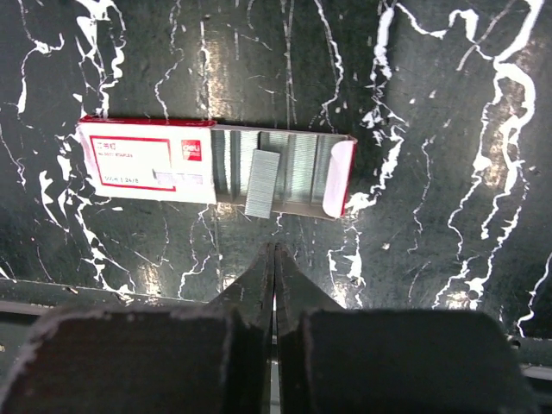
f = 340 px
Input: Determine whether the point at (423, 236) is positioned farther from the camera than the point at (526, 140).
A: No
B: Yes
Output: B
Input: Measure the straight-line distance from the point at (423, 236) to the point at (448, 290).
A: 2.3 inches
B: 1.5 inches
Output: B
Input: Quick one: the point at (102, 102) nearer the lens than the point at (224, 240)?
A: No
B: Yes
Output: B
Input: Depth check: which is nearer the camera, the point at (192, 287) or the point at (448, 290)?
A: the point at (448, 290)
B: the point at (192, 287)
Output: A
Input: Not the pixel distance, the real one: how far is the point at (526, 140) from the point at (224, 240)?
A: 6.1 inches
B: 3.3 inches
C: 1.8 inches
Output: A
